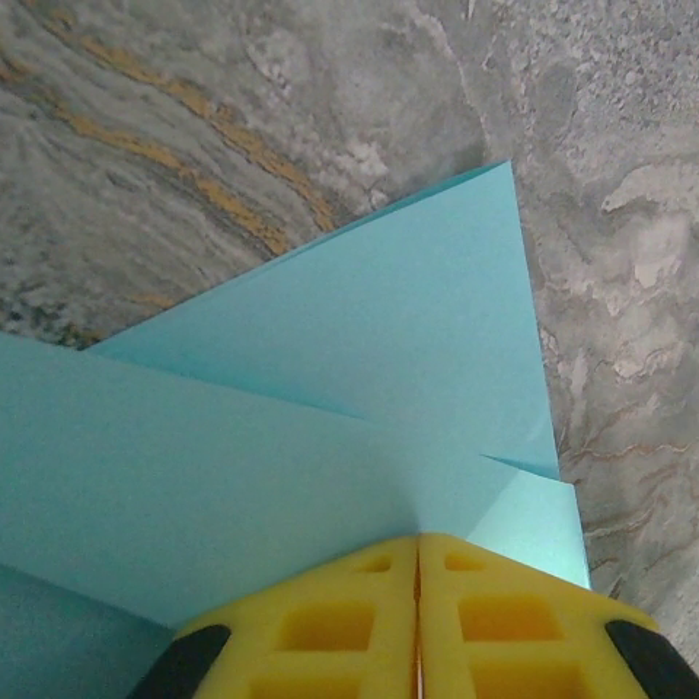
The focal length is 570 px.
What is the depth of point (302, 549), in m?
0.076
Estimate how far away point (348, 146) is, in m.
0.071
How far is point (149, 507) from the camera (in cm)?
6.2
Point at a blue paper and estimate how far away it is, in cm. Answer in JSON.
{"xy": [158, 494], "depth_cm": 6.2}
